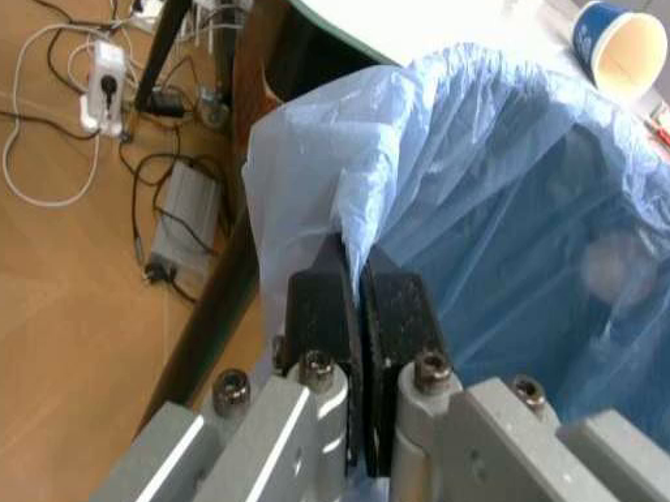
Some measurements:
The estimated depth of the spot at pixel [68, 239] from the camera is 86.4 cm.
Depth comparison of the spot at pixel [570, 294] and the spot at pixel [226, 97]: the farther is the spot at pixel [226, 97].
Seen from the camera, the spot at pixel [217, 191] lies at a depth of 110.8 cm.
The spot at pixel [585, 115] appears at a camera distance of 19.2 cm.
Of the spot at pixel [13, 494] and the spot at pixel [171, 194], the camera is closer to the spot at pixel [13, 494].
